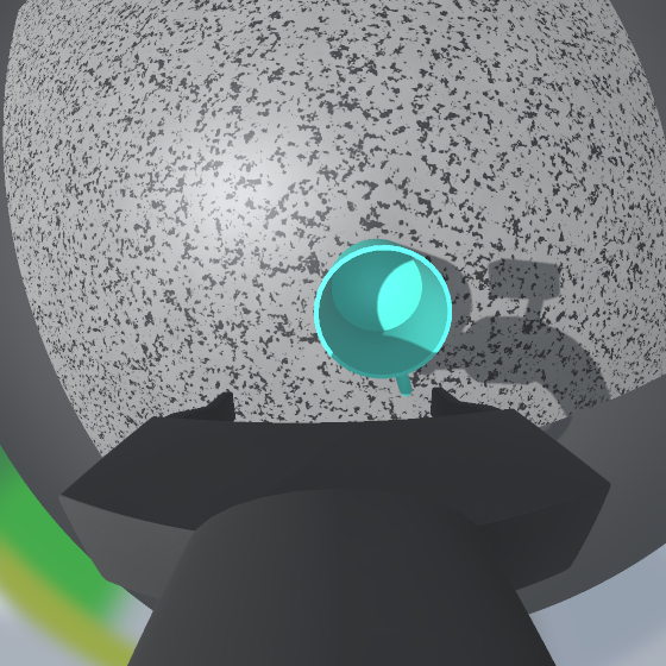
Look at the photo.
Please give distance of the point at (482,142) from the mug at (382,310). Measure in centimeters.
18.8

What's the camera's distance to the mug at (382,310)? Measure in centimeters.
28.3

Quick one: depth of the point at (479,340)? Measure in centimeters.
28.8

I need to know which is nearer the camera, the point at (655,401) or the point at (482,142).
point at (482,142)

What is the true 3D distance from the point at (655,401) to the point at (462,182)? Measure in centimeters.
211.2

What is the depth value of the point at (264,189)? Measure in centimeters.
25.8

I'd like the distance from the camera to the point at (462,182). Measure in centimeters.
24.0

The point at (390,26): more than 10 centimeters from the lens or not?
Yes.

